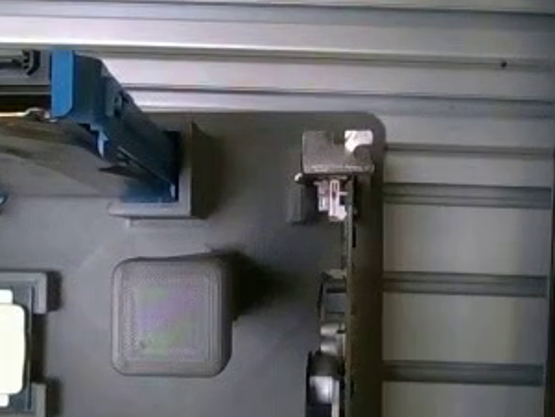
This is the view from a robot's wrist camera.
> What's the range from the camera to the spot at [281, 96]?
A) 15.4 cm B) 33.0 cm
B) 33.0 cm
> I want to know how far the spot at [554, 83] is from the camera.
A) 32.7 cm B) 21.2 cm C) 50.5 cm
A) 32.7 cm
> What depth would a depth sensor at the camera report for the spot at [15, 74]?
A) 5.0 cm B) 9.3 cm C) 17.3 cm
C) 17.3 cm
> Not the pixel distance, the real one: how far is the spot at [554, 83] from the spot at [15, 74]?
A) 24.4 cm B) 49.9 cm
A) 24.4 cm
